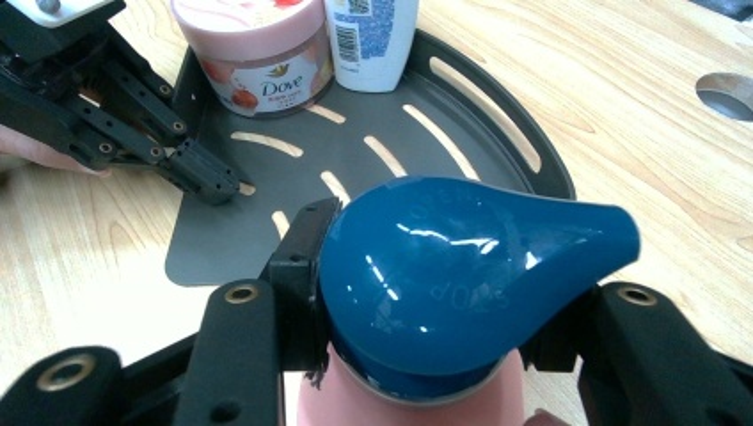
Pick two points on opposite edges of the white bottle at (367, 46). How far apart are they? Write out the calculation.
True size ≈ 5.1 cm
Edge pixels: (332, 46), (409, 46)
Size in pixels = 409 - 332 = 77 px
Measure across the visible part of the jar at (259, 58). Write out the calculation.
True size ≈ 8.4 cm
Edge pixels: (198, 58), (329, 58)
Size in pixels = 329 - 198 = 131 px
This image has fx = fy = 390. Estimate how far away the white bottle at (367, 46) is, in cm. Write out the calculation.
Depth = focal length · true size / size in pixels = 390 · 5.1 / 77 = 25.8 cm
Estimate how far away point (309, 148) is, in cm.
26.2
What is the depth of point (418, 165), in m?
0.25
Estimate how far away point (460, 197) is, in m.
0.07
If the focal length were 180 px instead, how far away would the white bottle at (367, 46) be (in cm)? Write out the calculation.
Depth = focal length · true size / size in pixels = 180 · 5.1 / 77 = 11.9 cm
